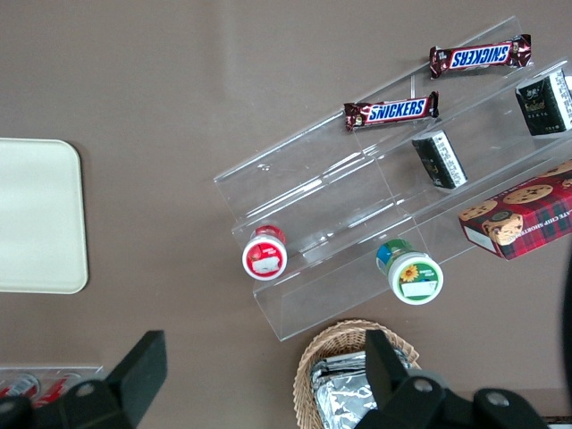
Taking depth into account, the spot at pixel (x=212, y=230) and the spot at pixel (x=345, y=184) are 0.232m apart.
Ranking the spot at pixel (x=429, y=391) and the spot at pixel (x=153, y=272) by depth, the farther comes out as the spot at pixel (x=153, y=272).
From where the picture was taken, the spot at pixel (x=345, y=184) is about 0.577m away.
The spot at pixel (x=157, y=131) sits 0.562m from the camera.
The depth of the spot at pixel (x=404, y=111) is 0.510m.
